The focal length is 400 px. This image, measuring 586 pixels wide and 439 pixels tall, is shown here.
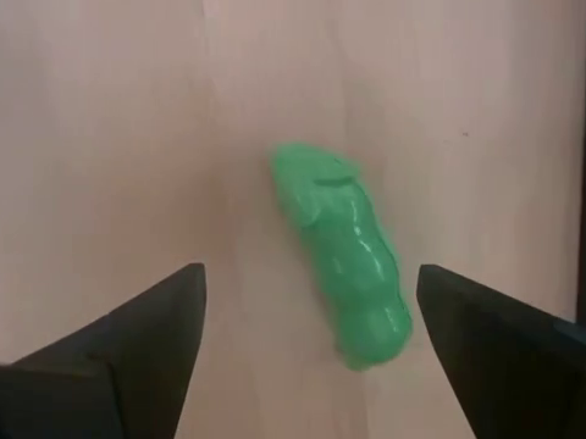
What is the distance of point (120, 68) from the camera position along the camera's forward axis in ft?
0.415

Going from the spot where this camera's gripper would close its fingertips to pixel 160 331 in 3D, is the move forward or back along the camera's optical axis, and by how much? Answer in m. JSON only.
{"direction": "back", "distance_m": 0.040}

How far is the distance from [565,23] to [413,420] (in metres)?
0.170

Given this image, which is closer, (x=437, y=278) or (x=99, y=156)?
(x=437, y=278)

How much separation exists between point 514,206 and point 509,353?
0.114 metres

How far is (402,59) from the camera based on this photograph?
0.145 meters

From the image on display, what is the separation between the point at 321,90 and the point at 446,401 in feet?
0.464

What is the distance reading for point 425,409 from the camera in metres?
0.175

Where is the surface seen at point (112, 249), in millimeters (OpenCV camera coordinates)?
(-64, 11, 136)

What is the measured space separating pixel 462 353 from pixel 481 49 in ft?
0.391

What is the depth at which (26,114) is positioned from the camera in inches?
4.84

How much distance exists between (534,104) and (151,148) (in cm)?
14.5

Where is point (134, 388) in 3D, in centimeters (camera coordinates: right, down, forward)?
(-2.5, 2.7, 6.1)

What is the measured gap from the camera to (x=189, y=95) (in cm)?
13.2

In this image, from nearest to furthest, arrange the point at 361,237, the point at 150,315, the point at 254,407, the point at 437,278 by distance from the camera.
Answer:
1. the point at 150,315
2. the point at 437,278
3. the point at 361,237
4. the point at 254,407

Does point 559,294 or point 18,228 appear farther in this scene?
point 559,294

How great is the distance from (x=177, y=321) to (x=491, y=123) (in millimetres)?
139

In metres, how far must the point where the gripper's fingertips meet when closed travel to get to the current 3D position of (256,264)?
0.042

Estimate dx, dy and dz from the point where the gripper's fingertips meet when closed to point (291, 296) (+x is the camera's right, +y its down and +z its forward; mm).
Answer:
(-4, 12, 43)

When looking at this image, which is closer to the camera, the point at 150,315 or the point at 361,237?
the point at 150,315

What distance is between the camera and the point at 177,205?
0.453ft

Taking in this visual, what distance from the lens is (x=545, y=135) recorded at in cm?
16.2

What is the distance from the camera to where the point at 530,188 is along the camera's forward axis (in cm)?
16.5

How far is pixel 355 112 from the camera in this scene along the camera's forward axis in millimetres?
145

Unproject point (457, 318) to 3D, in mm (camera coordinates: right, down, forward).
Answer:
(33, 20, 83)

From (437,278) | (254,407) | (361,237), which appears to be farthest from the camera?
(254,407)

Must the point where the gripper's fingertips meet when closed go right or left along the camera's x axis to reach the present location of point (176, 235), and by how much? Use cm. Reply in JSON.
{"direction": "left", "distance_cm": 4.5}
